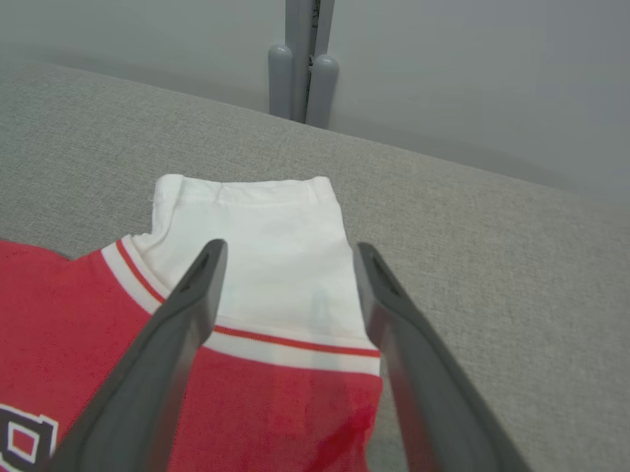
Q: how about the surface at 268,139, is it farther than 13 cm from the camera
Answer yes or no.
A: Yes.
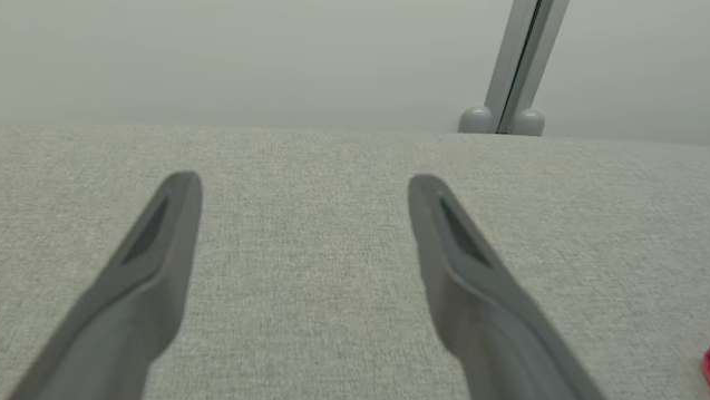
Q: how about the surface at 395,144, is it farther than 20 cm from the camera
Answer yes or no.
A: Yes.
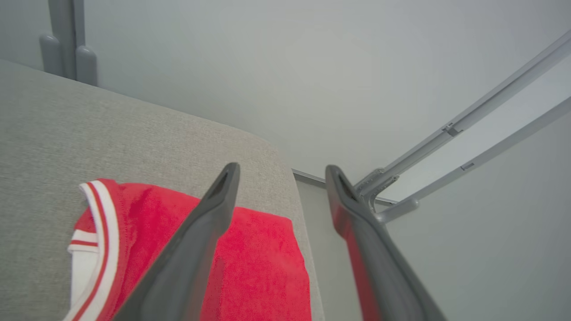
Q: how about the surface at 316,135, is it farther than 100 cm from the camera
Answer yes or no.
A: No.
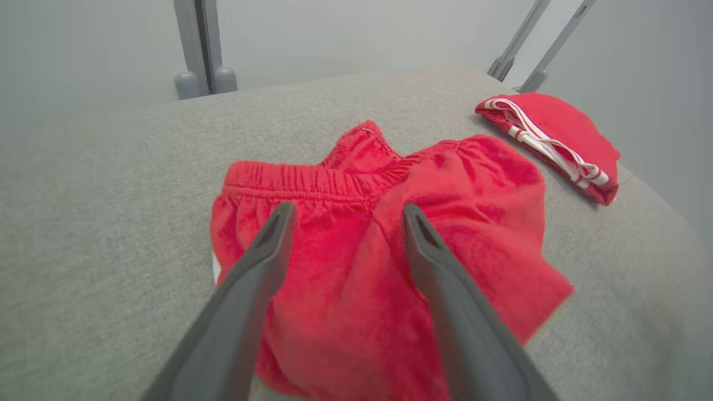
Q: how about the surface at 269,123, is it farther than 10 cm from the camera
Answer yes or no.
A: Yes.
